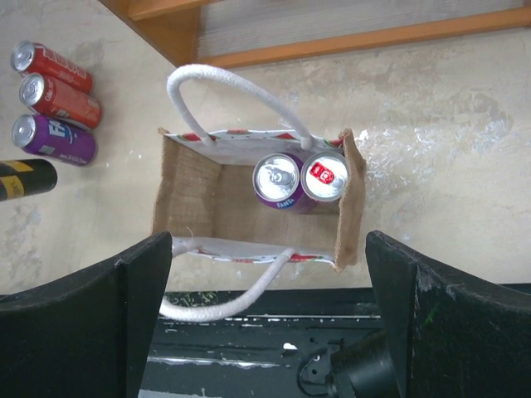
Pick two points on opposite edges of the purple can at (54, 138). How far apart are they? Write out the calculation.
True size ≈ 5.9 cm
Edges: (50, 156), (59, 121)
Size in the image = √((59 - 50)² + (156 - 121)²) = 36 px
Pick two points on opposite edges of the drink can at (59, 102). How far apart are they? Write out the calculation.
True size ≈ 5.9 cm
Edges: (54, 118), (66, 85)
Size in the image = √((66 - 54)² + (118 - 85)²) = 35 px
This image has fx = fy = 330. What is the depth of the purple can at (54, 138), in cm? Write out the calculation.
Depth = focal length · true size / size in the image = 330 · 5.9 / 36 = 54.1 cm
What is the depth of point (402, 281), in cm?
10.8
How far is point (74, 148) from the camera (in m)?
0.549
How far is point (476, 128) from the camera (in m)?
0.407
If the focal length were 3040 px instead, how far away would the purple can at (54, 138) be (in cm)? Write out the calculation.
Depth = focal length · true size / size in the image = 3040 · 5.9 / 36 = 498.2 cm
